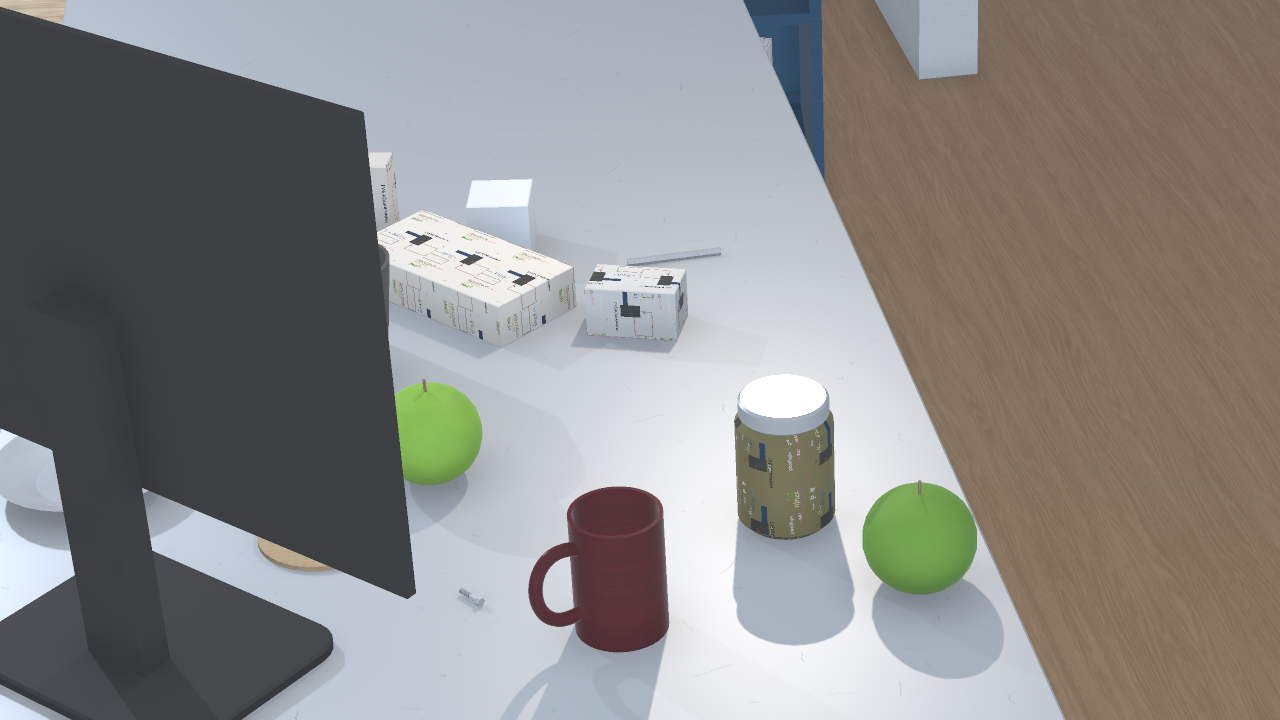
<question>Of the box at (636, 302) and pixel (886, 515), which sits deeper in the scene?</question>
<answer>box at (636, 302)</answer>
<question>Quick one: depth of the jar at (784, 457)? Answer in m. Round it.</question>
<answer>1.9</answer>
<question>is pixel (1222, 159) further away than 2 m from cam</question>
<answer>Yes.</answer>
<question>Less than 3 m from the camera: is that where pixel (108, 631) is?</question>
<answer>Yes.</answer>
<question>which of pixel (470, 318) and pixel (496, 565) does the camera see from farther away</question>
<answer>pixel (470, 318)</answer>
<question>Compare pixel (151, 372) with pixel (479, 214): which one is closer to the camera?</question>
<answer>pixel (151, 372)</answer>
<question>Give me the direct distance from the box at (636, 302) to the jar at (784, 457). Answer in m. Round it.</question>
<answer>0.3</answer>
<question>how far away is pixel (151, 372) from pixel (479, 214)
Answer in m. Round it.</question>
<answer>0.7</answer>
